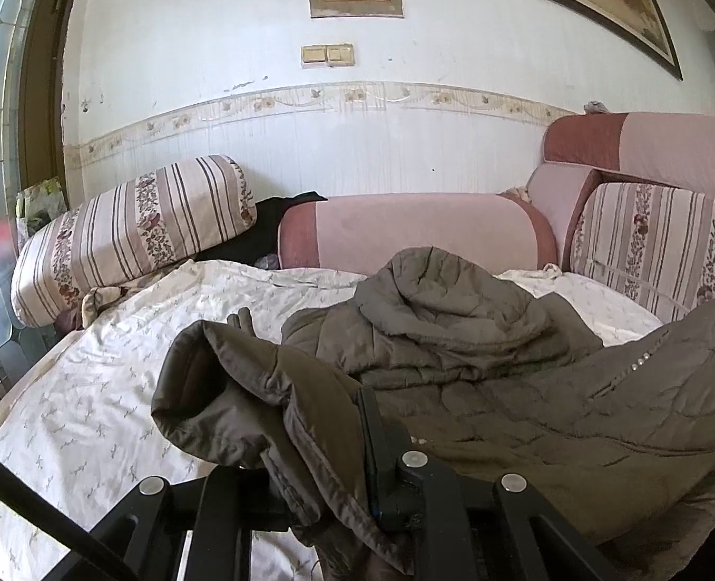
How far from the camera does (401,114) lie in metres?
0.976

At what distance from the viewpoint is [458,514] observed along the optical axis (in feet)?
0.180

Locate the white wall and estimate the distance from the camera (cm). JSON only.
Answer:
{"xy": [228, 92], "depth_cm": 88.6}

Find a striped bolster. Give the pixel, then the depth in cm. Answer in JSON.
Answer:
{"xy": [134, 229], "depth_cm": 64.8}

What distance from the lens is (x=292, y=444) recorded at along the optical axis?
0.071m

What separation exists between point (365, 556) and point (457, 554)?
0.038 m

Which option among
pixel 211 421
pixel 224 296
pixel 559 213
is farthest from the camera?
pixel 559 213

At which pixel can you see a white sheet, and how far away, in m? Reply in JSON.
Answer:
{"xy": [87, 392], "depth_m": 0.355}

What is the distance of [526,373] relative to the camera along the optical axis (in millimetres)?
378

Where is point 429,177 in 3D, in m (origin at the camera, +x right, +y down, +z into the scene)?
(0.250, -0.389, 1.057)

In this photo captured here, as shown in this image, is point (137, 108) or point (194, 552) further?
point (137, 108)

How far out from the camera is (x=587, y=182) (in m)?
0.792

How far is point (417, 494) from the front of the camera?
2.59 inches

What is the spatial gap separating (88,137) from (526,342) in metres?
1.501

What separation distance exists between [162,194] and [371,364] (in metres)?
0.717

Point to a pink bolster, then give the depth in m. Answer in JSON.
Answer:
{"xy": [413, 229], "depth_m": 0.817}

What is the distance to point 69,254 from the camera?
0.581 metres

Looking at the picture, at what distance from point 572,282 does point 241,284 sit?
0.880 m

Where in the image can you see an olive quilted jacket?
[518,382]

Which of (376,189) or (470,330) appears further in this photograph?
(376,189)

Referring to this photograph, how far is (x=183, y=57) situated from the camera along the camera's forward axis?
0.808 meters

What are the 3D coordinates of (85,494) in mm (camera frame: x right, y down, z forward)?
(-275, 205, 192)
